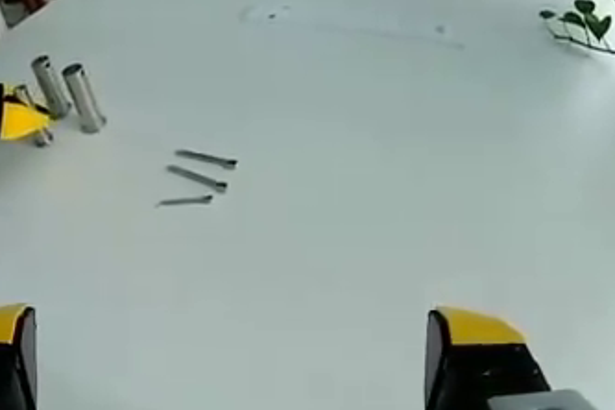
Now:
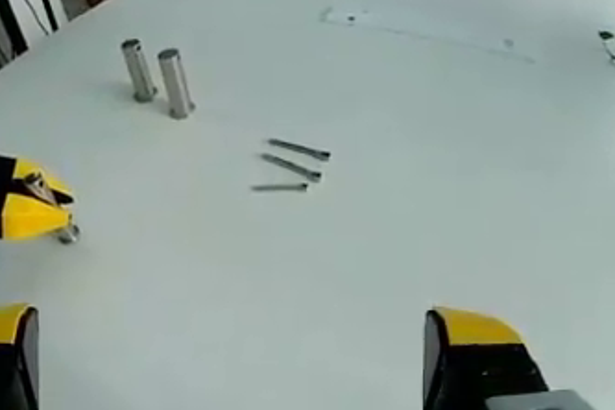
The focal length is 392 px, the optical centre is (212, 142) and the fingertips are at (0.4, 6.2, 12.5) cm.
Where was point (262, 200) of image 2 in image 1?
[166, 215]
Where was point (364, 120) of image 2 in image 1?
[282, 121]
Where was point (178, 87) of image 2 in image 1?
[86, 102]
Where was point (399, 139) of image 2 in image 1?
[315, 140]
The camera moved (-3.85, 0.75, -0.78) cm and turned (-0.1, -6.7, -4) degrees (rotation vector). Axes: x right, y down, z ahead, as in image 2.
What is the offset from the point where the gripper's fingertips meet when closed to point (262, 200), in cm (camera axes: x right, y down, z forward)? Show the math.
Same point in image 1: (166, 215)
Lens distortion: small
With the camera's turn undone = (166, 215) rotated by (0.1, 6.7, 4) degrees = (207, 212)
Shift in x = 207 − 262 = -55 px
Pixels from centre = 207 − 212 = -5 px
Depth = (focal length × move right − pixels from centre × move ahead) / shift = (392 × (-3.85) − (-5) × (-0.78)) / (-55) = (-1509.2 − 3.9) / (-55) = -1513.1 / (-55) = 27.5 cm
Right of the camera = (x − centre x) × depth / focal length = (262 − 212) × 27.5 / 392 = 3.5 cm
Down from the camera = (y − centre y) × depth / focal length = (200 − 142) × 27.5 / 392 = 4.1 cm
From the fingertips = (right, down, depth) − fingertips = (3.5, 4.1, 27.5) − (0.4, 6.2, 12.5) = (3.1, -2.1, 15.0) cm
Between the fingers? no
